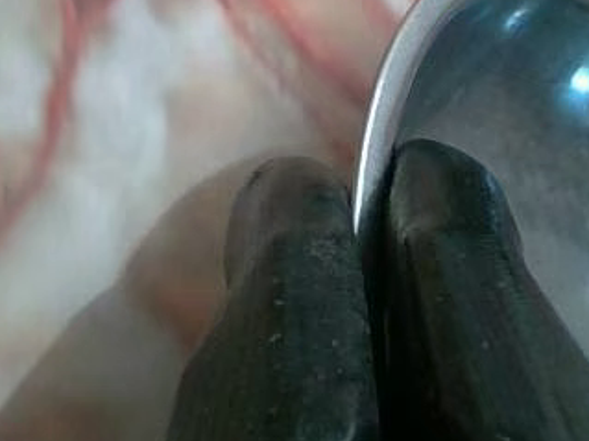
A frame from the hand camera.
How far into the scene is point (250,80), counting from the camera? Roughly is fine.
16 centimeters.
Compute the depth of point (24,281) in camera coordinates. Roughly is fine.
11 centimeters.
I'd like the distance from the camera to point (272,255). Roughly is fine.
8 centimeters.
